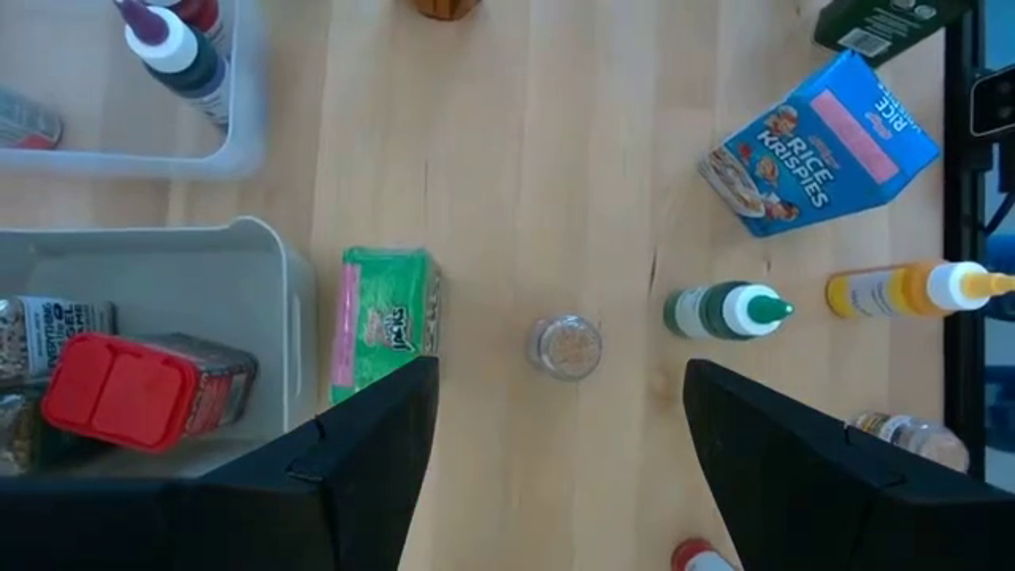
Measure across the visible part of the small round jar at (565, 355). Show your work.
Actual size: about 3.8 cm
Opposite edges: (565, 314), (565, 379)
Size in pixels = 379 - 314 = 65 px
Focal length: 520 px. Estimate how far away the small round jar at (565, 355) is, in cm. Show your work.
Distance from the camera = focal length * actual size / size in pixels = 520 * 3.8 / 65 = 30.4 cm
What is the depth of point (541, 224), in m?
0.362
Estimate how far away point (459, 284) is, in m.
0.354
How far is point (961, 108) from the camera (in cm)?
39.2
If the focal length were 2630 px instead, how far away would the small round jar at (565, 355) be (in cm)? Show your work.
Distance from the camera = focal length * actual size / size in pixels = 2630 * 3.8 / 65 = 153.8 cm
